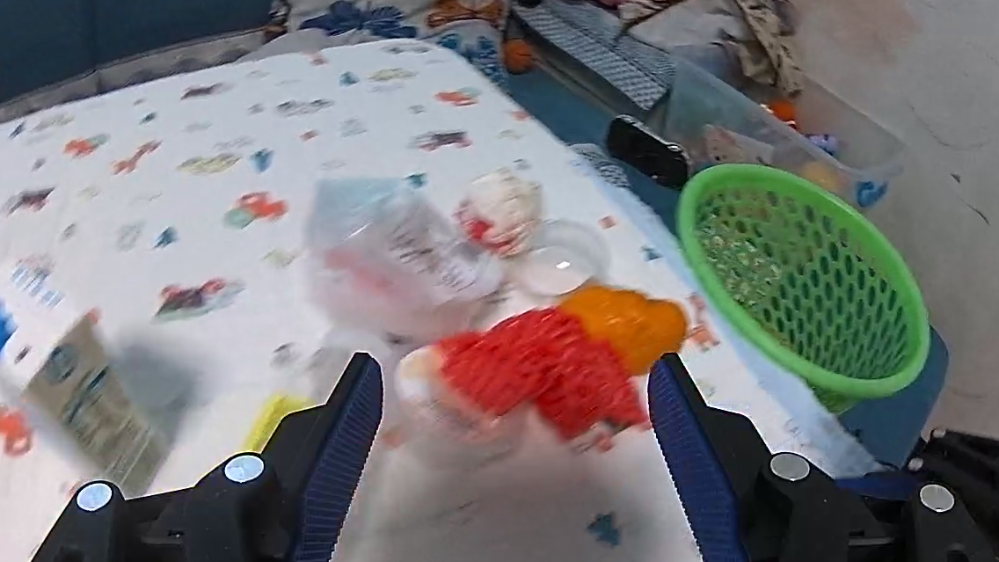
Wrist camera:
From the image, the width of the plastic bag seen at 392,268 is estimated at 7cm.
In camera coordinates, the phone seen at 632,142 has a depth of 104cm.
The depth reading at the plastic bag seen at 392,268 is 24cm.
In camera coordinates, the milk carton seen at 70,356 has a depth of 14cm.
